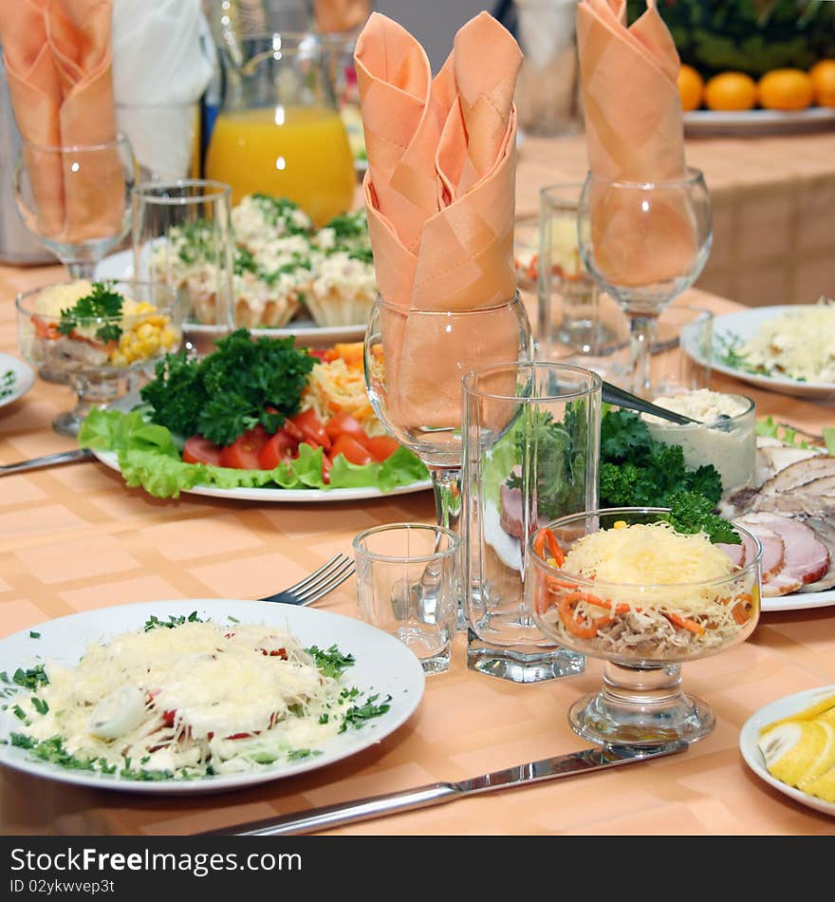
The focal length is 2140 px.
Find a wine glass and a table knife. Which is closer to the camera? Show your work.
Wine glass: at (435, 379), depth ≈ 97.8 cm
Table knife: at (448, 791), depth ≈ 86.3 cm
Comparison: 86.3 < 97.8
Answer: table knife
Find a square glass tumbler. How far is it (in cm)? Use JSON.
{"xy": [518, 500], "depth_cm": 95.1}
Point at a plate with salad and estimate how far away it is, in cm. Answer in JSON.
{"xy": [255, 426], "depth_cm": 120.0}
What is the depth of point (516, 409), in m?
0.931
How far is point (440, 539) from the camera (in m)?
0.988
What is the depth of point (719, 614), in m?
0.872
